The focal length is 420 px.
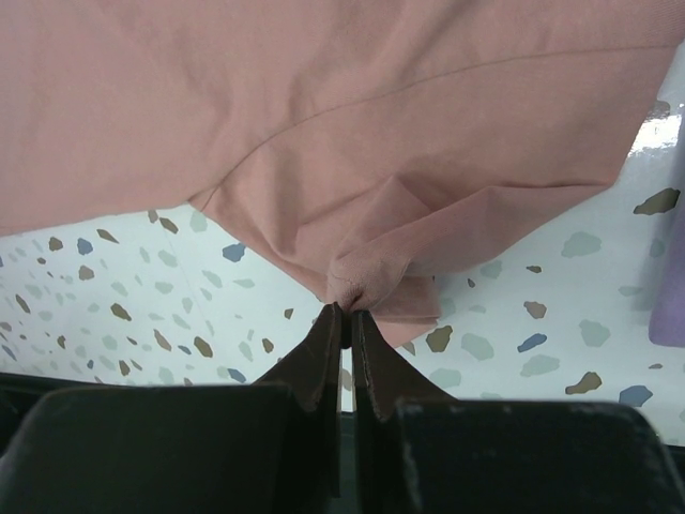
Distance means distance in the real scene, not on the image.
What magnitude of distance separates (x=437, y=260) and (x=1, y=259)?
380 millimetres

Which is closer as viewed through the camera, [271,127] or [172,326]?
[271,127]

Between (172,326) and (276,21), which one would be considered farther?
(172,326)

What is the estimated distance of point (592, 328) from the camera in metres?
0.19

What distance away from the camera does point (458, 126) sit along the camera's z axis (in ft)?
0.56

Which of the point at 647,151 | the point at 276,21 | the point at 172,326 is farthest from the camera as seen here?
the point at 172,326

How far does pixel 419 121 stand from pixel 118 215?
20.8 cm

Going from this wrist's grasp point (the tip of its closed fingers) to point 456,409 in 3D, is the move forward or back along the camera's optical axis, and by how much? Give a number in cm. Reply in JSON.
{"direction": "back", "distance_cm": 11.7}

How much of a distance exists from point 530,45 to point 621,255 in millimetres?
92

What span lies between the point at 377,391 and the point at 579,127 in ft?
0.45

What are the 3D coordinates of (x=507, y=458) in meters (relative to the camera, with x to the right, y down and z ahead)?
(0.011, 0.014, 0.030)

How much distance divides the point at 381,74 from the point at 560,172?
0.08 m

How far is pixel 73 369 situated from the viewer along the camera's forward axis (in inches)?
15.93

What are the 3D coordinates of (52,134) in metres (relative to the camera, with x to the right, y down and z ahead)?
(-0.186, -0.081, 0.260)

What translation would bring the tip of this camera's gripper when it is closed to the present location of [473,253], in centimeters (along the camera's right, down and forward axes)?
(5.3, -2.2, 2.8)

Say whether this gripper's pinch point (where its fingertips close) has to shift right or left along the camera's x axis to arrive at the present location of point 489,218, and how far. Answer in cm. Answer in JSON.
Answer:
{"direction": "right", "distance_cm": 5.8}

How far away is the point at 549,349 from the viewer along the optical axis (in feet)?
0.68

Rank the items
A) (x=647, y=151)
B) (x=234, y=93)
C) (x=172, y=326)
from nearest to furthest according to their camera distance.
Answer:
(x=647, y=151), (x=234, y=93), (x=172, y=326)

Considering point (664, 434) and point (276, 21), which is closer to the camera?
point (276, 21)

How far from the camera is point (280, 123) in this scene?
0.658ft

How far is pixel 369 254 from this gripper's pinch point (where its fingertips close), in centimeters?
2.3

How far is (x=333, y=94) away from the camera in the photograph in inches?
7.28

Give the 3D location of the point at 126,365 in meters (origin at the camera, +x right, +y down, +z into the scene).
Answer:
(-0.195, 0.089, 0.364)

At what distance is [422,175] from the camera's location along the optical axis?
18.6 cm

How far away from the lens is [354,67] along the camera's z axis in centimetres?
17.6

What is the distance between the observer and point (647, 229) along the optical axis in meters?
0.17

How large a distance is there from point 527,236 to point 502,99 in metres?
0.06
